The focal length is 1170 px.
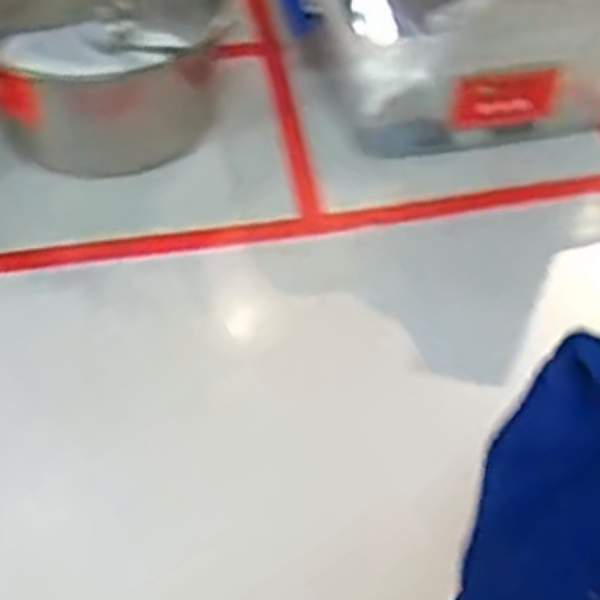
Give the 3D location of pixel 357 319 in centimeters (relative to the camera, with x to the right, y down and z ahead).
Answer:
(3.0, 1.0, 59.9)

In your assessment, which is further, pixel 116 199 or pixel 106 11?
pixel 106 11

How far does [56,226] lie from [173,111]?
97 mm

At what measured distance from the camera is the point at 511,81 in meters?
0.64

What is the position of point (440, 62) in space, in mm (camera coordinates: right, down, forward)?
(76, -128, 623)

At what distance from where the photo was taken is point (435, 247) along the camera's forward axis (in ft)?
2.08

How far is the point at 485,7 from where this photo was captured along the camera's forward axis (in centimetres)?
59.6

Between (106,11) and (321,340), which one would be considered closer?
(321,340)

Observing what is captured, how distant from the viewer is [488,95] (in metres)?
0.64

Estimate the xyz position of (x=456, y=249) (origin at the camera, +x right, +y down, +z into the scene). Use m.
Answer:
(0.086, -0.028, 0.638)

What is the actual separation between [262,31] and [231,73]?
4.1 cm

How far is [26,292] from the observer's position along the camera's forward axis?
0.61m

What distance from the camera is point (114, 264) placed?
0.62 m

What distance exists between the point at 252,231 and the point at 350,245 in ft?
0.19

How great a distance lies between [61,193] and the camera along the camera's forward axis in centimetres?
66.5

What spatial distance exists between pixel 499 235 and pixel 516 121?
7.1cm

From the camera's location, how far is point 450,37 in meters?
0.61

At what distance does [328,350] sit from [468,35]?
7.14 inches

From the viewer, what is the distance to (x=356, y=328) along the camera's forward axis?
1.967 feet

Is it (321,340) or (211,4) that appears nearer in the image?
(321,340)

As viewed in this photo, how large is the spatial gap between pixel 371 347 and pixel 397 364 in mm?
16
